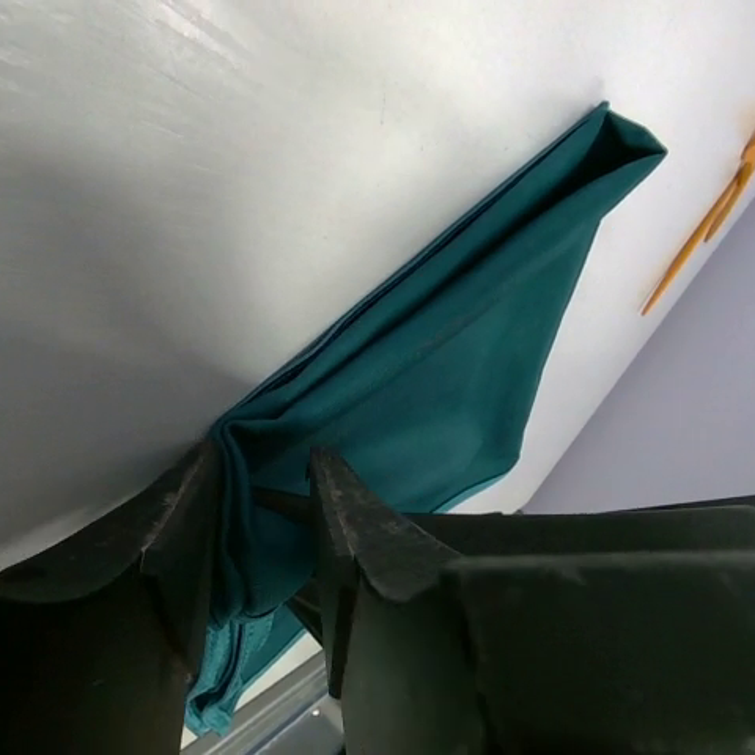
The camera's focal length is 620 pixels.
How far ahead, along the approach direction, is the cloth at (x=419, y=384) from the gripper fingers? Approx. 5.4 centimetres
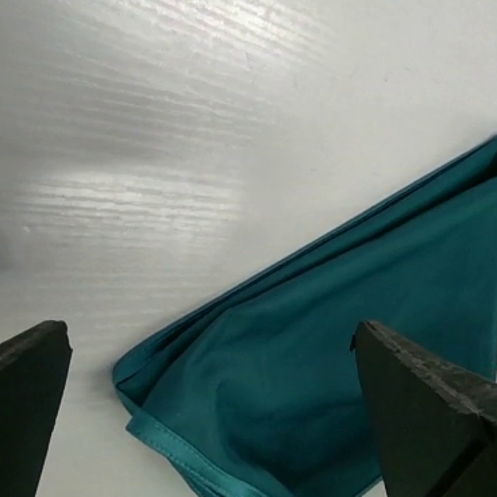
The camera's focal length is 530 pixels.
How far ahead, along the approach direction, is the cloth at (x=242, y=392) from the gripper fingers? Approx. 3.2 centimetres
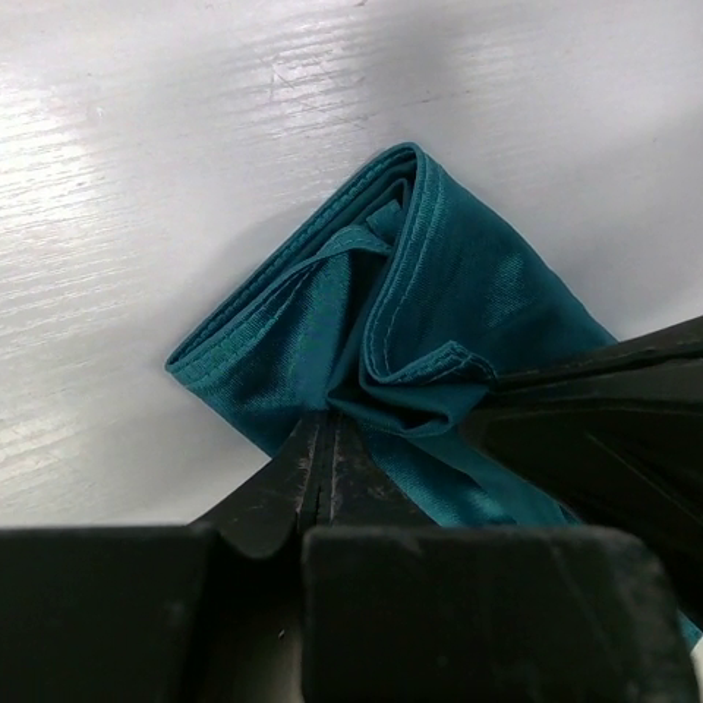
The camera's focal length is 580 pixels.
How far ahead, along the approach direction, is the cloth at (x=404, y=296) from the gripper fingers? Approx. 2.0 centimetres
